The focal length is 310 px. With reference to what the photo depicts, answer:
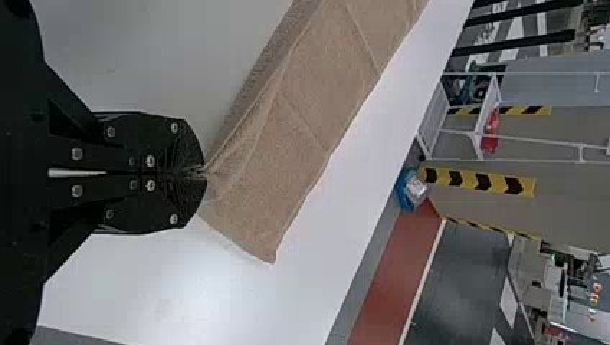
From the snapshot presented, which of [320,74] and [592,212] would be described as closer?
[320,74]

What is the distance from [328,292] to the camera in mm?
539

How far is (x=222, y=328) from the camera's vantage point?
0.389 meters

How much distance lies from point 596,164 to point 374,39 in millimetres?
2053

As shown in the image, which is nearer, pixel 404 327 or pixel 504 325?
pixel 404 327

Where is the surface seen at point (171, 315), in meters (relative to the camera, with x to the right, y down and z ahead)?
(-0.151, 0.159, 0.340)

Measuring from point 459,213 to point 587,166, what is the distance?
102.2cm

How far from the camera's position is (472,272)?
408.3 cm

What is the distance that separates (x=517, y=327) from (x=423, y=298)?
603.2cm

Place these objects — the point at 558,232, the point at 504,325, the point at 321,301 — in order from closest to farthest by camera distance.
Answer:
the point at 321,301, the point at 558,232, the point at 504,325

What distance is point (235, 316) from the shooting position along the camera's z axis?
1.318 ft

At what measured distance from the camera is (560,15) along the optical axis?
4934mm

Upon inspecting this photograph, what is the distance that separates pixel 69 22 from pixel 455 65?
9.873 ft

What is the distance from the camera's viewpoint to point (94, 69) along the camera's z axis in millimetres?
267

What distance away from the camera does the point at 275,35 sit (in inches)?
15.60

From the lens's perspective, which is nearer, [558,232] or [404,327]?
[558,232]

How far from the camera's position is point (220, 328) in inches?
15.27

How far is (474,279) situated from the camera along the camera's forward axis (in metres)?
4.198

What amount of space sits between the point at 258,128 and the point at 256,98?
0.036 m

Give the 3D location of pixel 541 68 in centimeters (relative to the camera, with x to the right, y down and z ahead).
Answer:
(178.2, -79.2, 237.6)

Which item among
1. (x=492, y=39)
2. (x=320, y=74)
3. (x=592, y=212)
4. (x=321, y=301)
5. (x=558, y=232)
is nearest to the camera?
(x=320, y=74)

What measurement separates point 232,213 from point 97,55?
0.682ft

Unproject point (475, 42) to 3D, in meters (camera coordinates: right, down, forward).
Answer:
(1.653, -1.287, 3.090)
